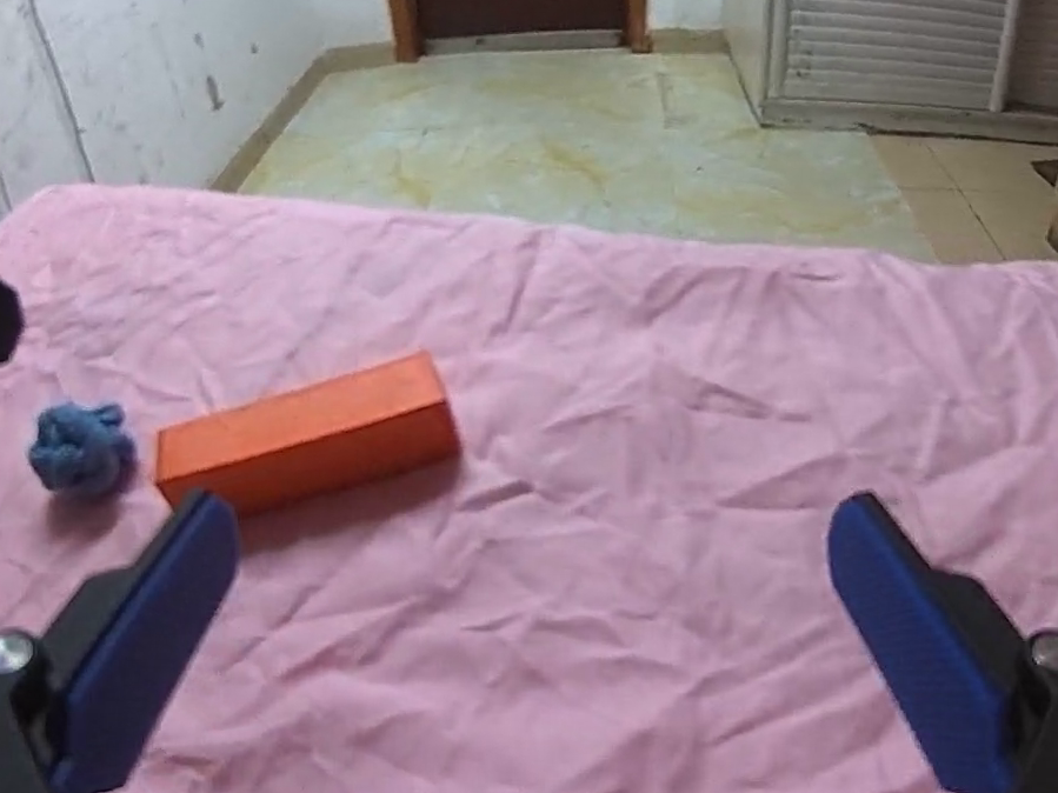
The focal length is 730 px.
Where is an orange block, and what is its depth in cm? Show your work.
Position in the image: (385, 420)
Edge pixels: (288, 393), (317, 495)
Size in the image = sqrt((317 - 288)**2 + (495 - 393)**2) = 106 px
True size ~ 3.1 cm
Depth = focal length * true size / size in the image = 730 * 3.1 / 106 = 21.3 cm
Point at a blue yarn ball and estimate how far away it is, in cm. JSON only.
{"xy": [84, 447], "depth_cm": 19.5}
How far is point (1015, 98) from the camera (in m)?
1.779
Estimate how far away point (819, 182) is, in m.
1.693
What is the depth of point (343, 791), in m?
0.135
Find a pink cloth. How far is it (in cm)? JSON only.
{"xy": [534, 771], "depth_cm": 13.7}
